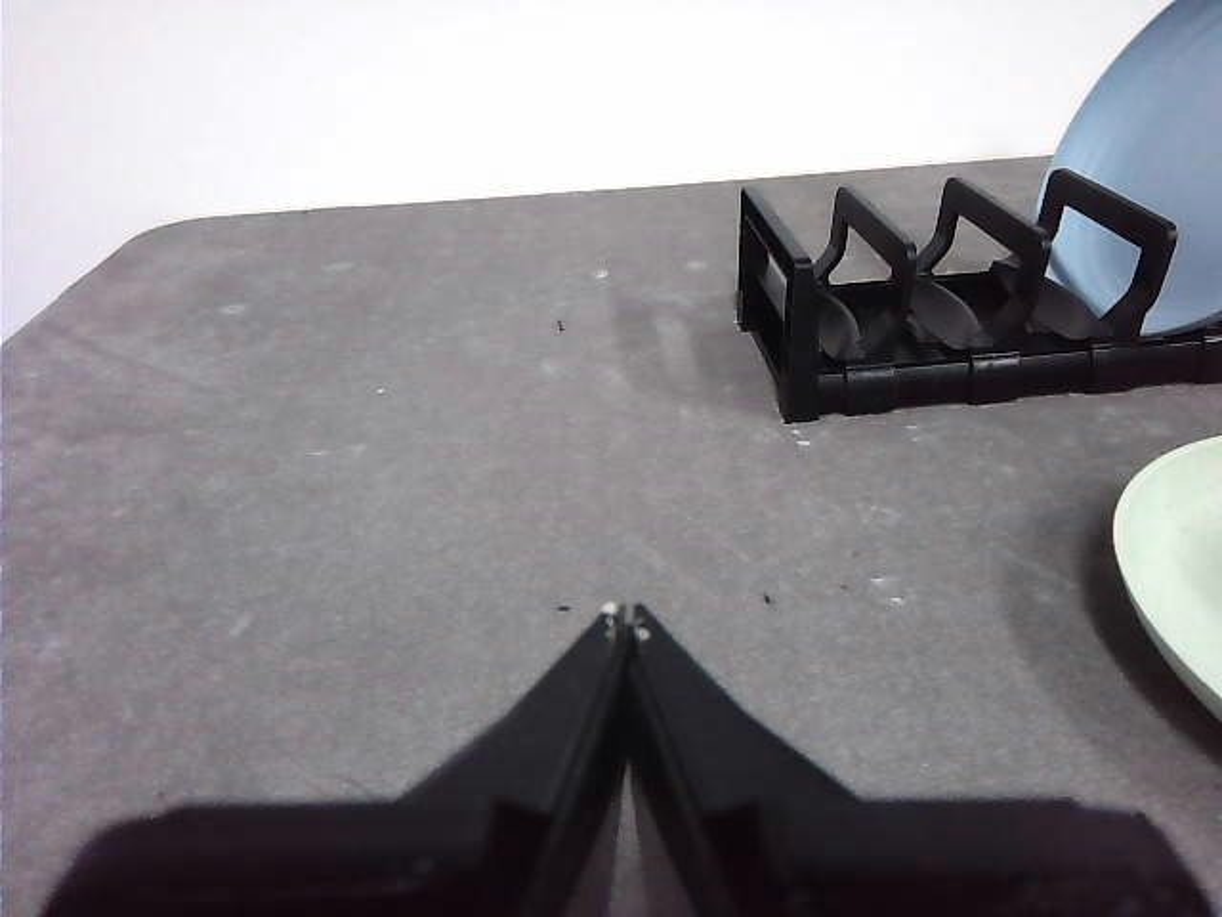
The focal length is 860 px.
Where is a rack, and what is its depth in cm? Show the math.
Location: (919, 335)
Edge pixels: (737, 307), (1162, 281)
Size in pixels = sqrt((1162 - 737)^2 + (307 - 281)^2) = 426 px
Actual size: about 20.6 cm
Distance = focal length * actual size / size in pixels = 860 * 20.6 / 426 = 41.6 cm
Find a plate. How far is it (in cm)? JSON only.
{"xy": [1169, 511], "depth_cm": 31.6}
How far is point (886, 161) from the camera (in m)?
0.773
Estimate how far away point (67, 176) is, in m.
0.697
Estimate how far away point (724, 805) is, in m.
0.076
